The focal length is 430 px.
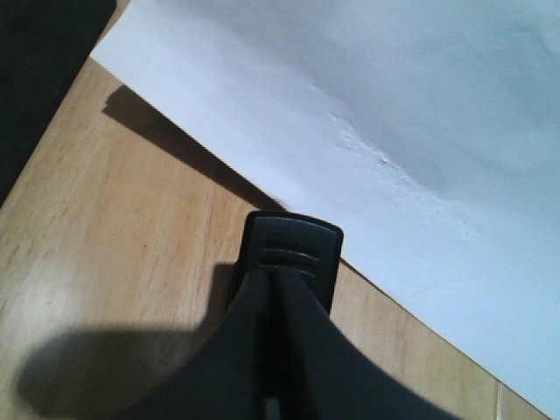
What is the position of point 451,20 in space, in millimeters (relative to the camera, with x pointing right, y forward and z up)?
(81, 192, 75)

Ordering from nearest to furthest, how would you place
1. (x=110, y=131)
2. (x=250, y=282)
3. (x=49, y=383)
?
(x=250, y=282), (x=49, y=383), (x=110, y=131)

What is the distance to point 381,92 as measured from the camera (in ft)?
0.677

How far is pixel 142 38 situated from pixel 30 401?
0.161 meters

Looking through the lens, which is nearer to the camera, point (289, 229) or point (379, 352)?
point (289, 229)

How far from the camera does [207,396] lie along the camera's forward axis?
0.064m

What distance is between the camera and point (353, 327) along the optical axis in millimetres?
206

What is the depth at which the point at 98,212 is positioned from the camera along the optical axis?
0.216 meters

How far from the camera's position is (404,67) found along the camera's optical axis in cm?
20.1

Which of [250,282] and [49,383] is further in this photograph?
[49,383]

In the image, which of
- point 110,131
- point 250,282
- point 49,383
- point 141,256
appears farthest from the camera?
point 110,131

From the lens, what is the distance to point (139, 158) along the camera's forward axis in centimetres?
22.9

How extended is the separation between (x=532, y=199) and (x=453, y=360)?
0.088 meters

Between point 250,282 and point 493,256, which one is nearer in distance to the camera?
point 250,282

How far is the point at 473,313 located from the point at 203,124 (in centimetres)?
15.9

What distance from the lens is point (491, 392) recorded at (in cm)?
20.2

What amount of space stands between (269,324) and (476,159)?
0.512ft

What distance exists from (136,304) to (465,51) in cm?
18.8

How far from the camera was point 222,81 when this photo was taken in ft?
0.678

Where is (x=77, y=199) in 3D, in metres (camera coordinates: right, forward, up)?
(-0.094, 0.217, -0.003)

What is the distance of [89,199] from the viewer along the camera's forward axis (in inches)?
8.57

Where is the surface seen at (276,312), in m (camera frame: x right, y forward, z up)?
(0.002, 0.101, -0.028)

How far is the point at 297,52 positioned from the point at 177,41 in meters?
0.055
